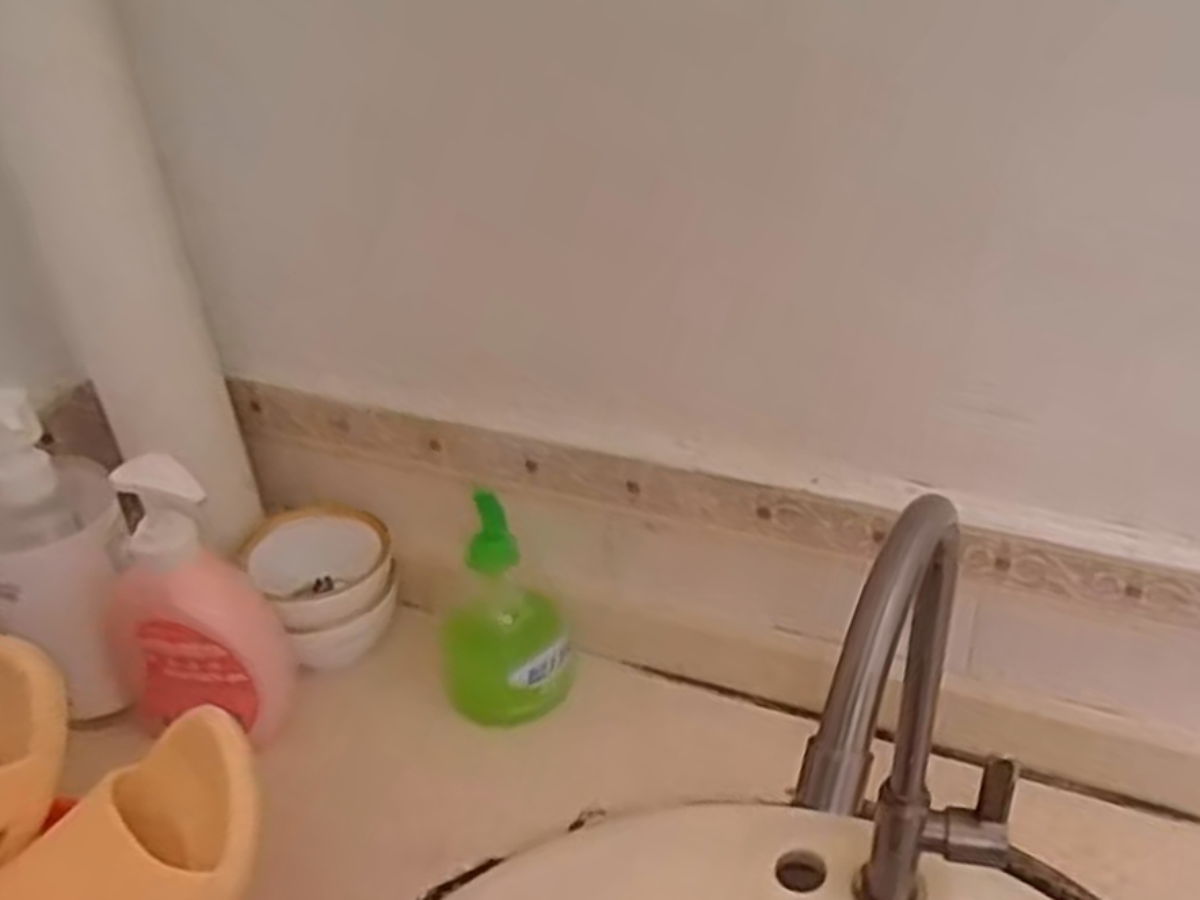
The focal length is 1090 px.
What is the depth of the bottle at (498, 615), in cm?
70.0
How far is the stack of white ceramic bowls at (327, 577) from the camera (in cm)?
77.4
